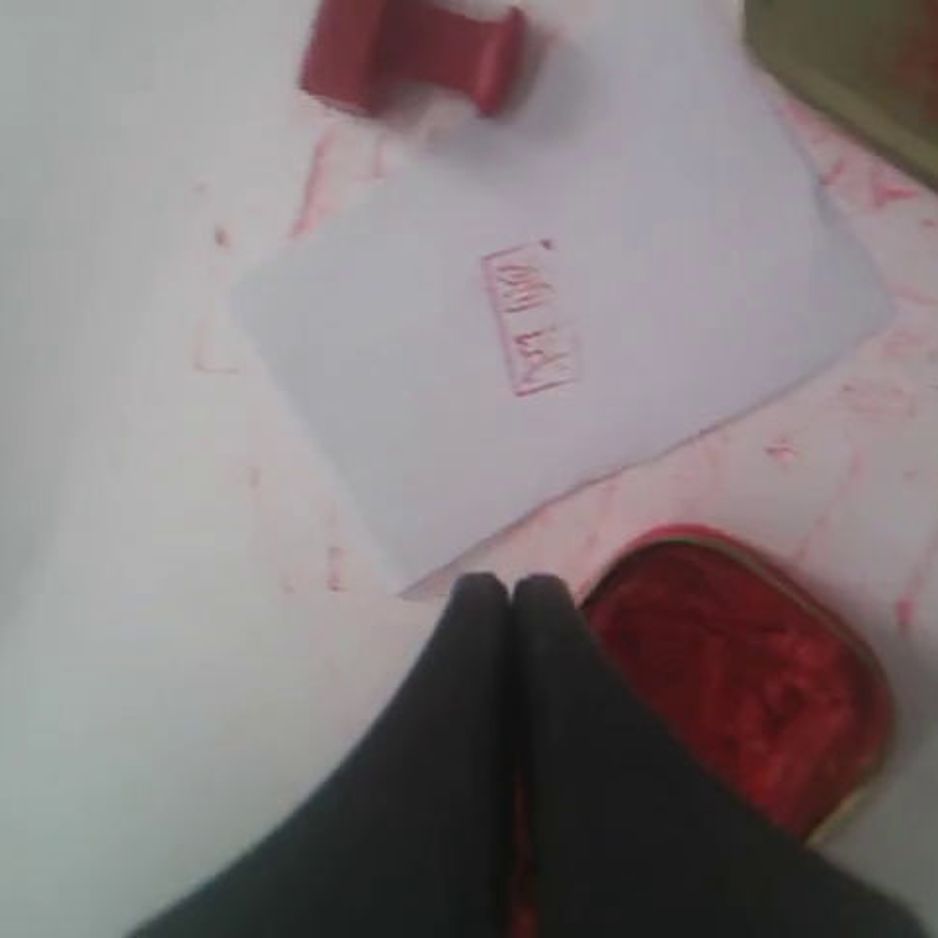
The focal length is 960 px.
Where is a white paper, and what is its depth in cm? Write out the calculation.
Position in the image: (554, 350)
Edges: (311, 427), (788, 144)
Apparent span = √((788 − 311)² + (427 − 144)²) = 555 px
Real span ≈ 14.8 cm
Distance = focal length × real span ÷ apparent span = 960 × 14.8 ÷ 555 = 25.6 cm
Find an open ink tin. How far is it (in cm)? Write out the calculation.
Position in the image: (743, 675)
Edges: (617, 563), (871, 774)
Apparent span = √((871 − 617)² + (774 − 563)²) = 330 px
Real span ≈ 7.7 cm
Distance = focal length × real span ÷ apparent span = 960 × 7.7 ÷ 330 = 22.4 cm
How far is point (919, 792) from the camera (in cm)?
24.9
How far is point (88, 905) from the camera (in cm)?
30.4
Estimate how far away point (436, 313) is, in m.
0.264
